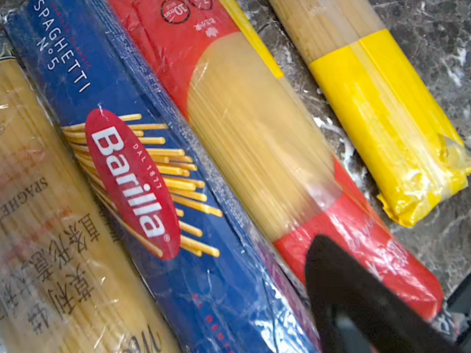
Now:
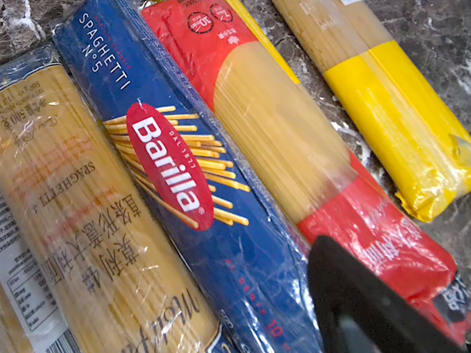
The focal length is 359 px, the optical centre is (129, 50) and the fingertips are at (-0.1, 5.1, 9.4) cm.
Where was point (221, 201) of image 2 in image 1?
[189, 227]
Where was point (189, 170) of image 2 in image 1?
[154, 191]
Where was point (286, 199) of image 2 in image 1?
[263, 215]
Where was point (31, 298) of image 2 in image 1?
out of view
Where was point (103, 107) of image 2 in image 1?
[60, 110]
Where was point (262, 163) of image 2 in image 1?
[239, 175]
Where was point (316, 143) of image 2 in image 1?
[299, 153]
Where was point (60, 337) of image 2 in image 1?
out of view
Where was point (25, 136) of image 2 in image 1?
out of view
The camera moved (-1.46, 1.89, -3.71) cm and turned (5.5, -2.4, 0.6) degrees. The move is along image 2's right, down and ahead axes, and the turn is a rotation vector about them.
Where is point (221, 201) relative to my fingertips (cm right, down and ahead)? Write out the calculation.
Same point in image 1: (189, 227)
Lens distortion: small
Without the rotation = (189, 227) rotated by (-5.5, 2.4, -0.6) degrees = (210, 273)
Disparity in y = 273 - 201 = 72 px
Pixels from centre = 273 - 50 = 223 px
Depth = (focal length * move down - pixels from centre * move ahead) / disparity = (359 * 1.89 - 223 * (-3.71)) / 72 = (678.51 - (-827.33)) / 72 = 1505.84 / 72 = 20.9 cm
Right of the camera: about 5.4 cm
Down from the camera: about 8.3 cm
From the fingertips = (right, down, depth) - fingertips = (5.4, 8.3, 20.9) - (-0.1, 5.1, 9.4) = (5.5, 3.2, 11.5) cm
Between the fingers? no
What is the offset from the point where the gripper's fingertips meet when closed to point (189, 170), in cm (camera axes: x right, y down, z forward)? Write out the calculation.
Same point in image 1: (154, 191)
Lens distortion: small
Without the rotation = (154, 191) rotated by (-5.5, 2.4, -0.6) degrees = (172, 233)
Disparity in y = 233 - 170 = 63 px
Pixels from centre = 233 - 50 = 183 px
Depth = (focal length * move down - pixels from centre * move ahead) / disparity = (359 * 1.89 - 183 * (-3.71)) / 63 = (678.51 - (-678.93)) / 63 = 1357.44 / 63 = 21.5 cm
Right of the camera: about 3.6 cm
Down from the camera: about 6.8 cm
From the fingertips = (right, down, depth) - fingertips = (3.6, 6.8, 21.5) - (-0.1, 5.1, 9.4) = (3.7, 1.7, 12.1) cm
Between the fingers? no
